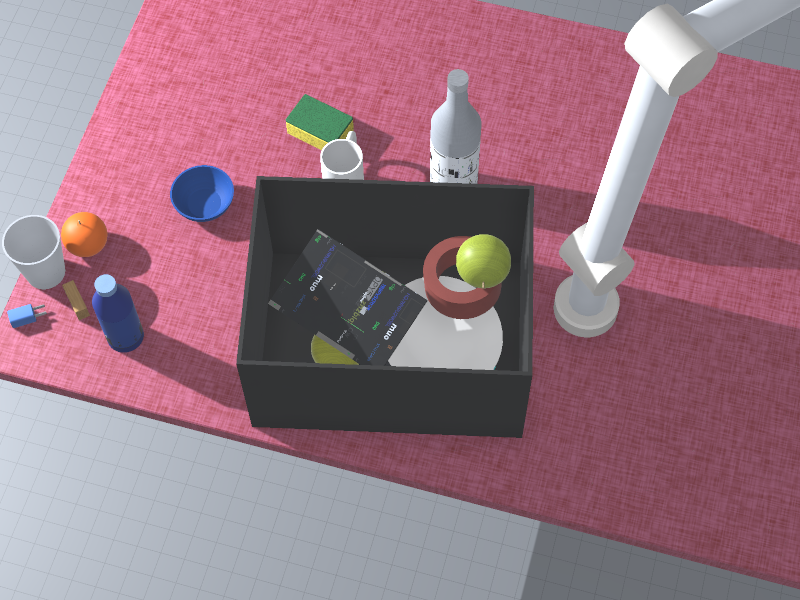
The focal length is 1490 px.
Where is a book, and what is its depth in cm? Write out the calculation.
Location: (347, 301)
Edge pixels: (293, 266), (402, 338)
Apparent size = sqrt((402 - 293)^2 + (338 - 266)^2) = 131 px
Real size ≈ 18.7 cm
Distance = focal length * real size / apparent size = 1490 * 18.7 / 131 = 212.7 cm
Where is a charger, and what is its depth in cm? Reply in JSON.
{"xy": [24, 315], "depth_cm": 228.1}
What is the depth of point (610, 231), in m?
2.047
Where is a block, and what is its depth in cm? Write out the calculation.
Location: (76, 300)
Edge pixels: (68, 283), (84, 317)
Apparent size = sqrt((84 - 68)^2 + (317 - 283)^2) = 38 px
Real size ≈ 6.0 cm
Distance = focal length * real size / apparent size = 1490 * 6.0 / 38 = 235.3 cm
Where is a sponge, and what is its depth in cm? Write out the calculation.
Location: (318, 122)
Edge pixels: (292, 111), (345, 137)
Apparent size = sqrt((345 - 292)^2 + (137 - 111)^2) = 59 px
Real size ≈ 9.9 cm
Distance = focal length * real size / apparent size = 1490 * 9.9 / 59 = 250.0 cm
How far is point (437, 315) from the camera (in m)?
2.211
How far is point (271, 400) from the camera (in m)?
2.125
